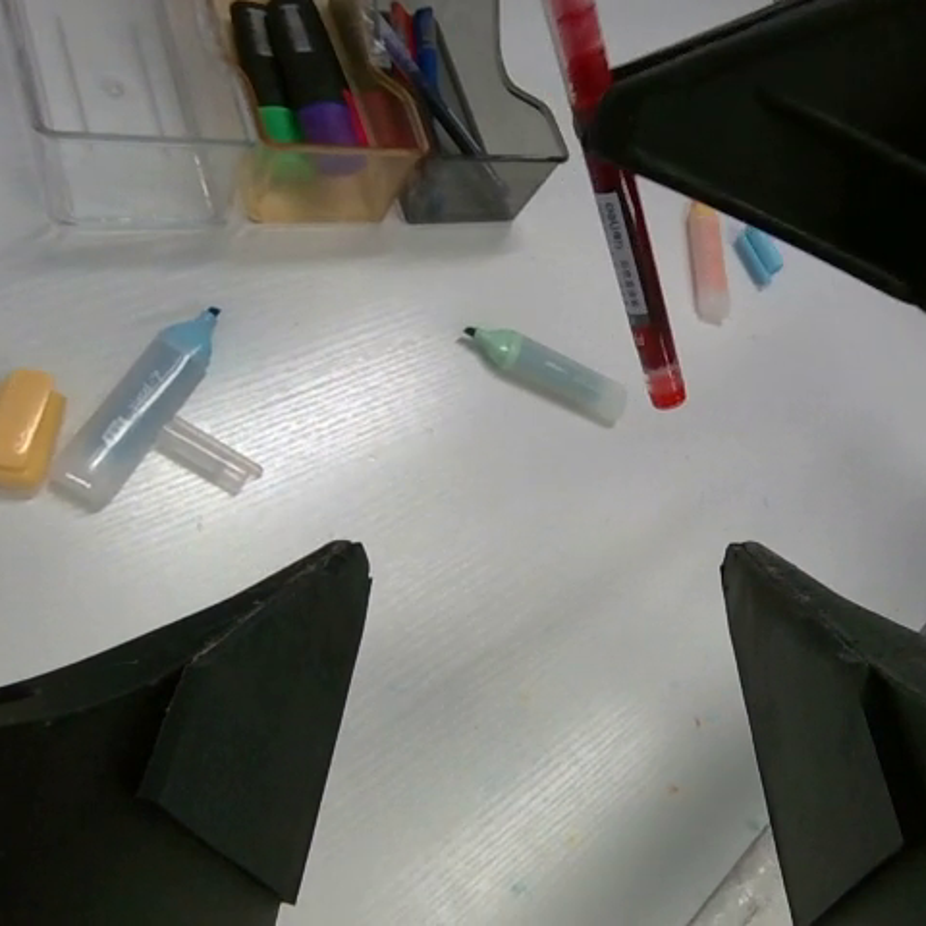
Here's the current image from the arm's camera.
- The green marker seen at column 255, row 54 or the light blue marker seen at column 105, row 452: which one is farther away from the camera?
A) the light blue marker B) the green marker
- B) the green marker
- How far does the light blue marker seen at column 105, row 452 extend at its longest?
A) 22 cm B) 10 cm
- B) 10 cm
